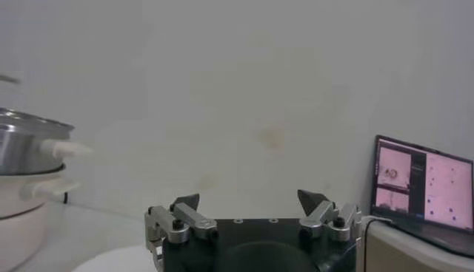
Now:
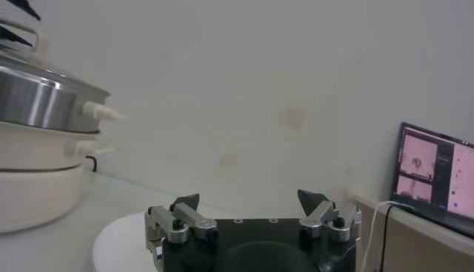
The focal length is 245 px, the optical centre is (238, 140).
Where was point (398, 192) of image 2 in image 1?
[377, 204]
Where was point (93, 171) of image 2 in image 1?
[64, 203]
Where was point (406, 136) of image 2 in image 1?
[381, 148]
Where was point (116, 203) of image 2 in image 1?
[88, 239]
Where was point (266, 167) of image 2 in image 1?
[247, 187]
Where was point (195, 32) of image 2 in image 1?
[168, 55]
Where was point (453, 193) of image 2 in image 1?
[429, 201]
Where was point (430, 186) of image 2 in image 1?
[407, 196]
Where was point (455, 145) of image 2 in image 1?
[427, 154]
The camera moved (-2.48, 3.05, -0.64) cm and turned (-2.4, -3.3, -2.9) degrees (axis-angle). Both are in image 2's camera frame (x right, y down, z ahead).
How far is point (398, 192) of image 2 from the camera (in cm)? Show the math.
Match in image 1: (377, 204)
Lens distortion: small
With the camera's turn undone = (377, 204) rotated by (2.4, 3.3, 2.9) degrees = (391, 203)
Shift in y = 203 - 192 = 11 px
Pixels from centre = 203 - 140 = 63 px
Depth = (focal length · move down - pixels from centre · move ahead) / shift = (245 · 3.05 - 63 · (-0.64)) / 11 = (747.25 - (-40.32)) / 11 = 787.57 / 11 = 71.6 cm
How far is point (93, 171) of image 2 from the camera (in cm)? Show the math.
Match in image 1: (64, 203)
Lens distortion: small
With the camera's turn undone = (64, 203) rotated by (2.4, 3.3, 2.9) degrees = (83, 182)
Shift in y = 182 - 171 = 11 px
Pixels from centre = 182 - 140 = 42 px
Depth = (focal length · move down - pixels from centre · move ahead) / shift = (245 · 3.05 - 42 · (-0.64)) / 11 = (747.25 - (-26.88)) / 11 = 774.13 / 11 = 70.4 cm
